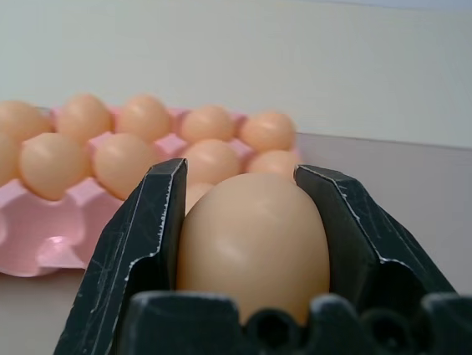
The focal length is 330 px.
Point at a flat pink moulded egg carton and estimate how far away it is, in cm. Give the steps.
Location: (4, 239)
Endpoints: (37, 196), (40, 275)
Size in the image = √((40 − 37)² + (275 − 196)²) = 79 px
Actual size ≈ 4.4 cm
Depth = focal length × actual size / size in the image = 330 × 4.4 / 79 = 18.4 cm
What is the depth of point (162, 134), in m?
0.237
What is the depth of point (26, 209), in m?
0.184
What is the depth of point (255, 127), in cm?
23.6
